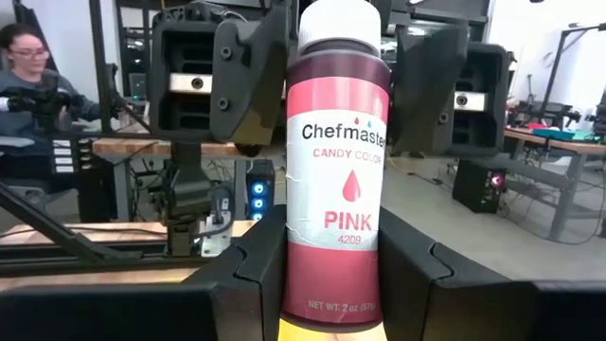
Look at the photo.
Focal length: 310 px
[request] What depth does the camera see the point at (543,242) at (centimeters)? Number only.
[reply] 252.9
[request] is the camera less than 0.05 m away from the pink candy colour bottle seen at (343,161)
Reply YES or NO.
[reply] NO
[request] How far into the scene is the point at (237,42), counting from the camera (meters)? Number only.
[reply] 0.140
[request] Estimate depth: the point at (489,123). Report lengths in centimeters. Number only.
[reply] 16.5
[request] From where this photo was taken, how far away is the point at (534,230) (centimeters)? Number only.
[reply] 272.6
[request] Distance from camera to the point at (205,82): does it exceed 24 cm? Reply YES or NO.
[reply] NO
